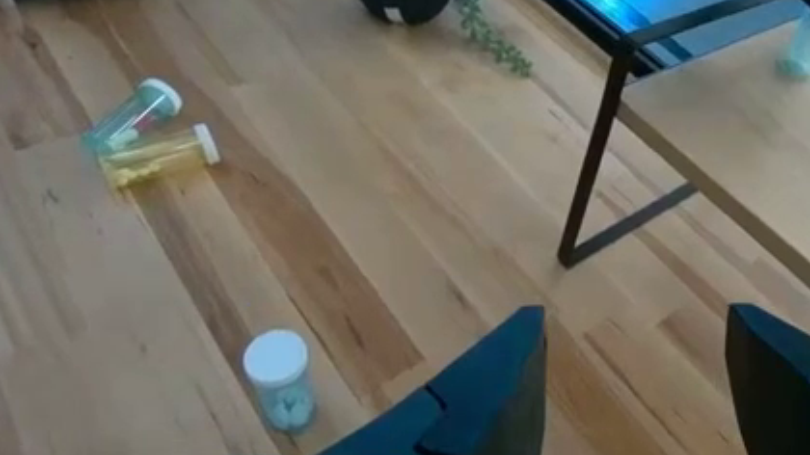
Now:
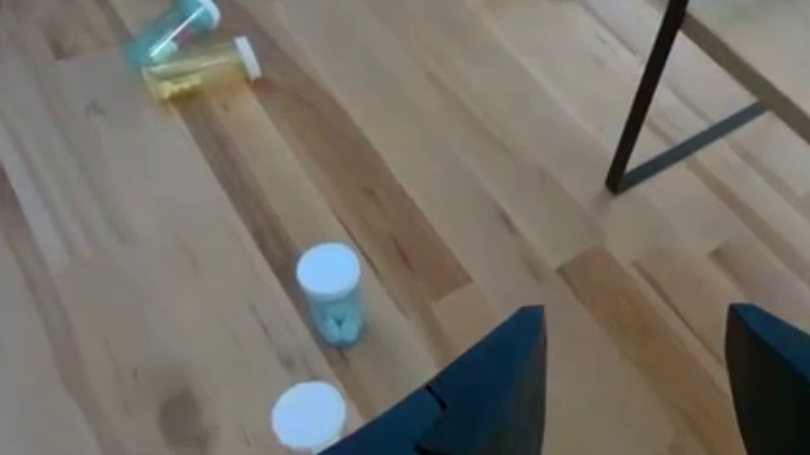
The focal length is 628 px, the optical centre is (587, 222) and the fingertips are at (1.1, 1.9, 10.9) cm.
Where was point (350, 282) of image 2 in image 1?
[297, 368]
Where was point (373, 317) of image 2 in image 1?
[323, 399]
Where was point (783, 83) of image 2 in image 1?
[709, 167]
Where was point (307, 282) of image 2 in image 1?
[254, 370]
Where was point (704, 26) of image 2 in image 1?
[637, 114]
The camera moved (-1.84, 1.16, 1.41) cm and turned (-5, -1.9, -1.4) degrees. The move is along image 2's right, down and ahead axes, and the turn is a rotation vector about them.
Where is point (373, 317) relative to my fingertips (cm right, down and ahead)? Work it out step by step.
Match in image 1: (323, 399)
Lens distortion: small
Corrected for the turn = (323, 399) rotated by (5, 1.9, 1.4) degrees = (349, 333)
Shift in x = 349 − 373 = -24 px
Pixels from centre = 349 − 587 = -238 px
Depth = (focal length × move right − pixels from centre × move ahead) ÷ shift = (628 × (-1.84) − (-238) × 1.41) ÷ (-24) = (-1155.52 − (-335.58)) ÷ (-24) = -819.94 ÷ (-24) = 34.2 cm
Right of the camera = (x − centre x) × depth ÷ focal length = (373 − 587) × 34.2 ÷ 628 = -11.7 cm
Down from the camera = (y − centre y) × depth ÷ focal length = (317 − 222) × 34.2 ÷ 628 = 5.2 cm
From the fingertips = (right, down, depth) − fingertips = (-11.7, 5.2, 34.2) − (1.1, 1.9, 10.9) = (-12.8, 3.3, 23.3) cm
If I closed now, would that point be between the fingertips? no
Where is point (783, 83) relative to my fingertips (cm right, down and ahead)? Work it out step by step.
Match in image 1: (709, 167)
Lens distortion: small
Corrected for the turn = (709, 167) rotated by (5, 1.9, 1.4) degrees = (734, 114)
Shift in x = 734 − 783 = -49 px
Pixels from centre = 734 − 587 = 147 px
Depth = (focal length × move right − pixels from centre × move ahead) ÷ shift = (628 × (-1.84) − 147 × 1.41) ÷ (-49) = (-1155.52 − 207.27) ÷ (-49) = -1362.79 ÷ (-49) = 27.8 cm
Right of the camera = (x − centre x) × depth ÷ focal length = (783 − 587) × 27.8 ÷ 628 = 8.7 cm
Down from the camera = (y − centre y) × depth ÷ focal length = (83 − 222) × 27.8 ÷ 628 = -6.2 cm
From the fingertips = (right, down, depth) − fingertips = (8.7, -6.2, 27.8) − (1.1, 1.9, 10.9) = (7.6, -8.1, 16.9) cm
If I closed now, would that point be between the fingertips? no
